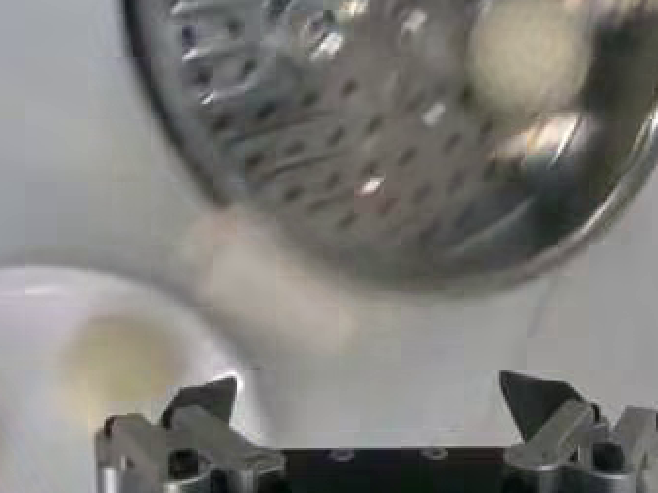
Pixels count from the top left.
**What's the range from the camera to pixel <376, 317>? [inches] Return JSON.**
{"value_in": 21}

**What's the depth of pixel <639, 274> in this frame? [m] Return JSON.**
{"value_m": 0.58}

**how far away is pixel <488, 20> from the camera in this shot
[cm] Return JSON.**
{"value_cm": 38}

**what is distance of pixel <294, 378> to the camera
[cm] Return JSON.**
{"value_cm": 51}

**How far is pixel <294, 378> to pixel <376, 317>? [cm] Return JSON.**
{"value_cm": 8}

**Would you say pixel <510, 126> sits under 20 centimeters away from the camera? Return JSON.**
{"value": false}

